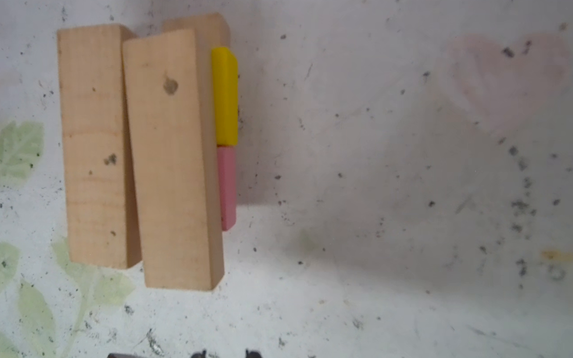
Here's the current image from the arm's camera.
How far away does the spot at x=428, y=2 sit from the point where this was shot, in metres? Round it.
0.12 metres
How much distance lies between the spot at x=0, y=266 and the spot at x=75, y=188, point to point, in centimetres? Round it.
12 centimetres
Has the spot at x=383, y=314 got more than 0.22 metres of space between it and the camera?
no
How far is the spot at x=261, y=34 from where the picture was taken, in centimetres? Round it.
13 centimetres
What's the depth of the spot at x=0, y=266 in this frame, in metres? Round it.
0.15 metres
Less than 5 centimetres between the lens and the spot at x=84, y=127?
no
